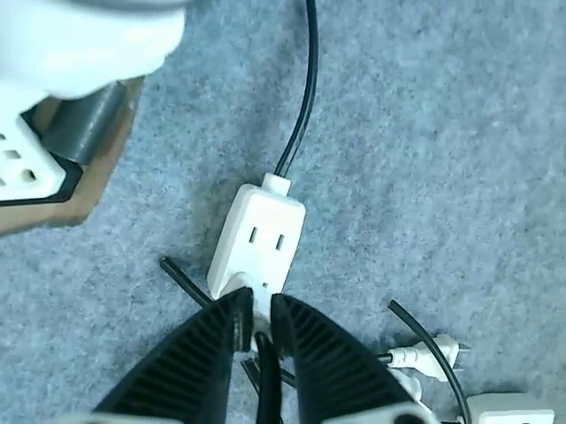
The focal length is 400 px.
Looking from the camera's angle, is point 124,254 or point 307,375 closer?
point 307,375

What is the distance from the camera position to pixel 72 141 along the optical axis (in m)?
0.141

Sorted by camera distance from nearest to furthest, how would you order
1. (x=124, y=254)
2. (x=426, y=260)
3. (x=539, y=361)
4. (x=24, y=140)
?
1. (x=24, y=140)
2. (x=124, y=254)
3. (x=426, y=260)
4. (x=539, y=361)

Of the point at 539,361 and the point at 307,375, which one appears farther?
the point at 539,361

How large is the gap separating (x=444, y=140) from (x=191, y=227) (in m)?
0.135

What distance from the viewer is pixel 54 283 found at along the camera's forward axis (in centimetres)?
15.6

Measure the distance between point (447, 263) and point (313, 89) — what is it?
0.128m

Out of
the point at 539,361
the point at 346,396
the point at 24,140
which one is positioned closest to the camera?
the point at 346,396

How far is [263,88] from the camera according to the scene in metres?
0.168

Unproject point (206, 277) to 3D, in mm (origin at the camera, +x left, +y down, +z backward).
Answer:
(38, 29, -177)

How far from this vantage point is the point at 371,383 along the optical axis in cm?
8.4

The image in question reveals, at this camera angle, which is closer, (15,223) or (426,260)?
(15,223)

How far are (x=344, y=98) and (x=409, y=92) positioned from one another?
0.035 meters

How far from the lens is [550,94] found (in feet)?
0.752

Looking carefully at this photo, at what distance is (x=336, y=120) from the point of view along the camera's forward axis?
7.24 inches

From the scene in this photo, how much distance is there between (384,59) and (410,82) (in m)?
0.019

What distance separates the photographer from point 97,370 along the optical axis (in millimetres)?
169

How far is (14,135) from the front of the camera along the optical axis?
0.130 meters

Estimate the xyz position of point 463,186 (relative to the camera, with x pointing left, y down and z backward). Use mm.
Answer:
(-94, -14, -220)

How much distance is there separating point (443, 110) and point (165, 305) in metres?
0.164

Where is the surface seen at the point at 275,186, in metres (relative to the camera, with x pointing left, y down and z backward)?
(0.007, -0.011, -0.166)

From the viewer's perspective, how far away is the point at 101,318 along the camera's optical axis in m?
0.165

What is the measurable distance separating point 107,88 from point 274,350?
0.355ft
